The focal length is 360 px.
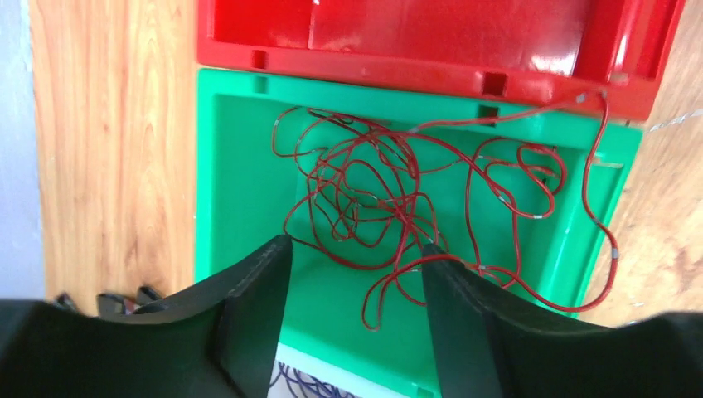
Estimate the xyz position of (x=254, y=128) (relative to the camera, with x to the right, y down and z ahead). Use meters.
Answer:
(-0.052, -0.038, 0.181)

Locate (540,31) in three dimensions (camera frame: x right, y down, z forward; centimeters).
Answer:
(8.7, -8.1, 16.7)

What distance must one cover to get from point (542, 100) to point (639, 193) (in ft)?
0.336

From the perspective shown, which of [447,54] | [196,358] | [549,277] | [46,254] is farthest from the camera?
[46,254]

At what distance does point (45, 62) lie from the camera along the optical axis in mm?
312

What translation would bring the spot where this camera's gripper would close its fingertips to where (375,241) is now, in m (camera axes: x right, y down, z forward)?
(0.012, 0.006, 0.073)

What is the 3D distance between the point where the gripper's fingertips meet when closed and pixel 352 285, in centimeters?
6.6

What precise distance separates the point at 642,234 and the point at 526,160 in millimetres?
78

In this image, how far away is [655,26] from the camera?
0.413 feet

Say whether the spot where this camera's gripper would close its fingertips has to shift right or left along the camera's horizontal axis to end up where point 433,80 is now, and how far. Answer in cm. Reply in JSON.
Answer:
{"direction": "right", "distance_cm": 2.6}

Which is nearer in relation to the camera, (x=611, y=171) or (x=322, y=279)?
(x=611, y=171)

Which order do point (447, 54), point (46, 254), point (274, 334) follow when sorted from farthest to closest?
1. point (46, 254)
2. point (447, 54)
3. point (274, 334)

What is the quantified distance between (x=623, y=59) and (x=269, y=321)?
0.151 metres

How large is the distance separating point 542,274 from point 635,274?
0.213 ft

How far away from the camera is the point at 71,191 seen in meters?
0.338

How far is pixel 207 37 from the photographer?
0.486ft

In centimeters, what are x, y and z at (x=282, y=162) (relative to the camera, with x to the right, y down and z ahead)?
(-4.5, -2.4, 21.2)

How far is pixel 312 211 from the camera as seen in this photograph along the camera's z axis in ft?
0.764

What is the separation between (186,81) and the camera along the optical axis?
258mm

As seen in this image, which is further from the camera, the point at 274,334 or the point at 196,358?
the point at 274,334

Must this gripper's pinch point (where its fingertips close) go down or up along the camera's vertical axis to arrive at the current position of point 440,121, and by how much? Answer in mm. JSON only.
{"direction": "up", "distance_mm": 46}

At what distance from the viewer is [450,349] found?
9.9cm

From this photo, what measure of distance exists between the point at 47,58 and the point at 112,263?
0.623 ft

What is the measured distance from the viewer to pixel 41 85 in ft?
1.054

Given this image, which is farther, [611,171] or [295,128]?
[295,128]

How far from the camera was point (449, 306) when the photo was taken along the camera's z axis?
0.100 meters

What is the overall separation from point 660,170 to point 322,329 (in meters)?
0.174
